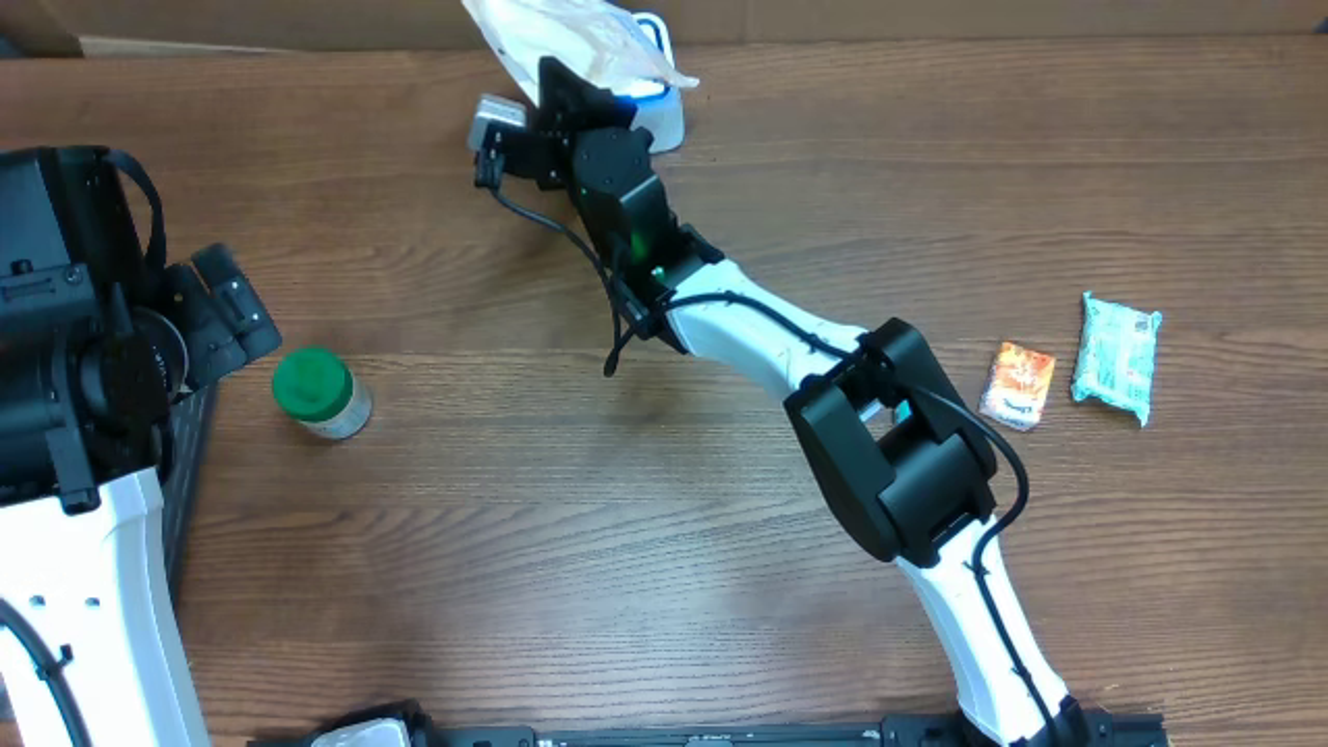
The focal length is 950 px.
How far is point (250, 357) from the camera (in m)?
0.55
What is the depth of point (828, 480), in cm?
58.0
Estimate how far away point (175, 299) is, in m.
0.52
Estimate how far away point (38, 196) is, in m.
0.38
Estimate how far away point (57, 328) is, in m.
0.35
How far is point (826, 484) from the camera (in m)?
0.59
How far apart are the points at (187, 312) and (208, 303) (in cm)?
1.1
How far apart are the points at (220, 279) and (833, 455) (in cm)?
36.9
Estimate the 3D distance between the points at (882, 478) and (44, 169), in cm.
44.3
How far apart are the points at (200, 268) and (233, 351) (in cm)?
5.6
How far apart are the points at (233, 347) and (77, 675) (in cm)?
22.4
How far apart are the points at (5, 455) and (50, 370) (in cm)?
3.4
